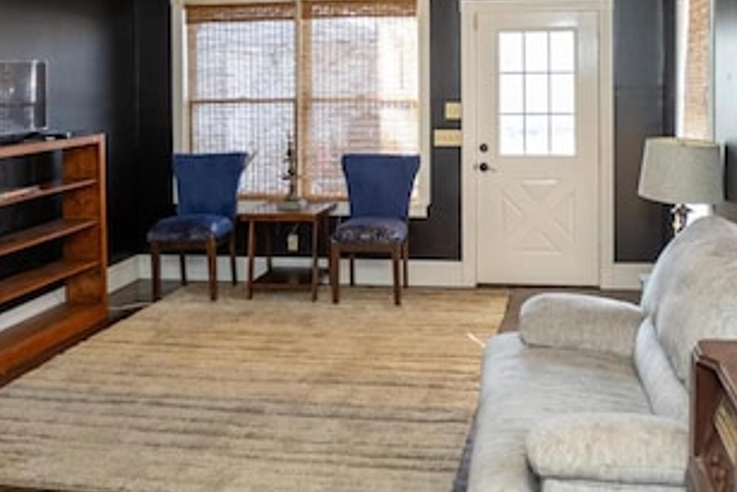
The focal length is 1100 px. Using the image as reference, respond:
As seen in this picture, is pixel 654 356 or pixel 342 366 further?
pixel 342 366

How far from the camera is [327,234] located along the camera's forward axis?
26.5 feet

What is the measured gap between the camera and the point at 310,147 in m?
8.01

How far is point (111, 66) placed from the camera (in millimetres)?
7816

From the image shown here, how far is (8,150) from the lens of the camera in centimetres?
571

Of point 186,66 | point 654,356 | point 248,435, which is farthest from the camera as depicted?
point 186,66

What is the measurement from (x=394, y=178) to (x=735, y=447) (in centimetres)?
568

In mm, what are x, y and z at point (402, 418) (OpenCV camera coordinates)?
(143, 733, 4633)

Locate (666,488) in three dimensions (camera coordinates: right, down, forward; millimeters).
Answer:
(719, 585, 2623)

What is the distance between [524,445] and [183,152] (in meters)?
5.64

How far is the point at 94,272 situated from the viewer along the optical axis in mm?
6832

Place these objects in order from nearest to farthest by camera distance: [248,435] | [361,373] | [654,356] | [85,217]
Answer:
1. [654,356]
2. [248,435]
3. [361,373]
4. [85,217]

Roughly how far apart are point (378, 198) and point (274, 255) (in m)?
1.17

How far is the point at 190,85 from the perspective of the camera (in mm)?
8144

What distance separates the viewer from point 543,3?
7.59 m

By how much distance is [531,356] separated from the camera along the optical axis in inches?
156

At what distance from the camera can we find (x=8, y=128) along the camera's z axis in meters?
5.85

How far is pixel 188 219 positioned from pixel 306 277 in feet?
3.06

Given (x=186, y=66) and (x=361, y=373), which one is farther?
(x=186, y=66)

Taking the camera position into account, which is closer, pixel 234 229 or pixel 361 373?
pixel 361 373

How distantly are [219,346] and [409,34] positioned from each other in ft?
9.62

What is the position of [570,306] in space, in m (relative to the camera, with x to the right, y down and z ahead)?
(0.77, 0.23, 4.17)

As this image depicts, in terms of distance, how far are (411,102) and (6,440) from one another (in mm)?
4248
